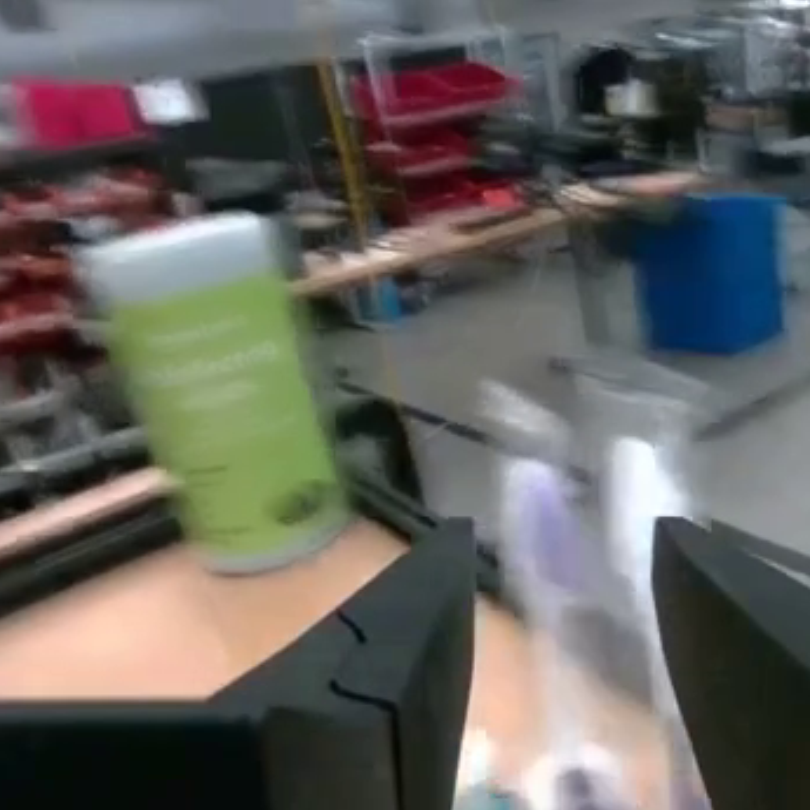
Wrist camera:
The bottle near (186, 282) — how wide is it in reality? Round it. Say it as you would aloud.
Ten centimetres
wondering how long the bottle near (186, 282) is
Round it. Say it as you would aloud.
Twenty-one centimetres
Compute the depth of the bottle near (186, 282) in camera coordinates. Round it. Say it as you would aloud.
Forty-two centimetres
